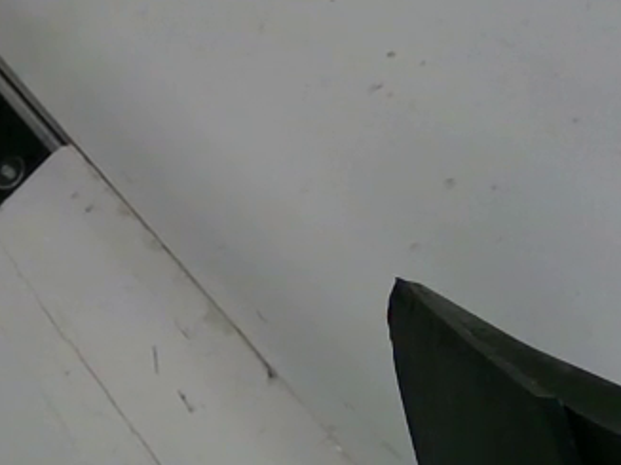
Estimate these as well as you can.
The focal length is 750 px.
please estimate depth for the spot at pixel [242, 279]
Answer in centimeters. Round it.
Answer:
50
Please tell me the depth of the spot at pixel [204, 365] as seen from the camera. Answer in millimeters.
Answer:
484
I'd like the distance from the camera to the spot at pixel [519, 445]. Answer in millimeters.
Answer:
96
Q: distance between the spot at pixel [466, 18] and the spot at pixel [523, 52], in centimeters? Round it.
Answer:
5
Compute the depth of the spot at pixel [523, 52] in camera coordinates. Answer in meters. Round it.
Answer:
0.50
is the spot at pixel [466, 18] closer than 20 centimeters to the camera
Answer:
no
